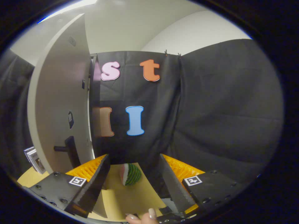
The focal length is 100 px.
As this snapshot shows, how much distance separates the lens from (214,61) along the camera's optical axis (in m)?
0.53

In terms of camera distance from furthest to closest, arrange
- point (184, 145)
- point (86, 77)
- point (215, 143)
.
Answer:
point (184, 145), point (215, 143), point (86, 77)

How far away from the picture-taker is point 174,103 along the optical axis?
0.86 meters

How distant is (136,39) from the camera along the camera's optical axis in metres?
1.50

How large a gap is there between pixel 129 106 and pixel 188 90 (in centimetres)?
51.4

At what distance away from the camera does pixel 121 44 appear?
5.314 ft

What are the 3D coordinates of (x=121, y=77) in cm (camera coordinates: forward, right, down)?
(80.0, -23.2, -33.9)

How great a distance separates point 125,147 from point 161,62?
3.122 feet

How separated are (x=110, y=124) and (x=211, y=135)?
0.79 m

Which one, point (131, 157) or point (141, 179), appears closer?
point (141, 179)

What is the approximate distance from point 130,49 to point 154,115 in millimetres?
1962

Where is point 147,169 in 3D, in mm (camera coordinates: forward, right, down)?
(933, -3, 709)

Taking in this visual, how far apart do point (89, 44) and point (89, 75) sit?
6.710 ft

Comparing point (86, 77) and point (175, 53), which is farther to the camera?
point (175, 53)

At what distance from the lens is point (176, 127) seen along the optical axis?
863 millimetres

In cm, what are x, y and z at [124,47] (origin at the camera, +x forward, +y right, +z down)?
(176.8, -47.7, -161.9)

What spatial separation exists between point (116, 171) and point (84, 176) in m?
0.84

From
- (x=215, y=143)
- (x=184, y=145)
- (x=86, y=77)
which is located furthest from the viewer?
(x=184, y=145)

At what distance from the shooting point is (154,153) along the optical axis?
0.90m

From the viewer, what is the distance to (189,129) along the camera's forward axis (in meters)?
0.74

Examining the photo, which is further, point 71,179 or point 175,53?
point 175,53

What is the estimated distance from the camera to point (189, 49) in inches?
30.15

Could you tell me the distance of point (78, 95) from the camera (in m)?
0.26
